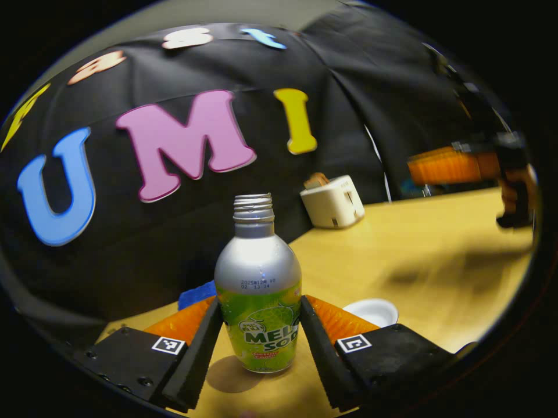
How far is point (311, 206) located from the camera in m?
0.575

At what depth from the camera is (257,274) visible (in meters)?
0.104

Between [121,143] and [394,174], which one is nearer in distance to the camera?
[121,143]

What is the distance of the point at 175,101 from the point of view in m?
0.361

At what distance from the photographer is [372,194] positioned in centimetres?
65.2

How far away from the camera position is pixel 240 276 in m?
0.105

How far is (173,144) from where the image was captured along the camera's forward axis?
37.4cm

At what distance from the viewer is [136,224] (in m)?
0.339

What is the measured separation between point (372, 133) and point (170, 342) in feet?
2.501

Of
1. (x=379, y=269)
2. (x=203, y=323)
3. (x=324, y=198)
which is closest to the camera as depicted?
(x=203, y=323)

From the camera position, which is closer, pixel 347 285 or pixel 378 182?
pixel 347 285

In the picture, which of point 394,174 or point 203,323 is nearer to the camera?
point 203,323

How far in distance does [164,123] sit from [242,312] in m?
0.487

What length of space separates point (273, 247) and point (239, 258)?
0.024 metres

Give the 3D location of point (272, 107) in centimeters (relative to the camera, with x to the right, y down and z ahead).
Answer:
(-1.3, -37.5, 51.9)

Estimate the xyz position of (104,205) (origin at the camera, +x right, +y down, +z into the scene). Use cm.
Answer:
(-40.1, -1.2, 29.1)

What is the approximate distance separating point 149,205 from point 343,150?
65.5cm

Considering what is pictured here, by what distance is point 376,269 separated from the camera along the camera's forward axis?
300 millimetres

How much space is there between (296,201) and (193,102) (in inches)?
17.79

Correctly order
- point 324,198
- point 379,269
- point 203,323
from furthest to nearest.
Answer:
point 324,198 > point 379,269 > point 203,323

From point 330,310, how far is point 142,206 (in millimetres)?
433

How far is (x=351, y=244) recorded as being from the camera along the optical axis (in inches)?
16.99

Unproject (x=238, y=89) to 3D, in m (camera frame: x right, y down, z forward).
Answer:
(-0.115, -0.423, 0.456)
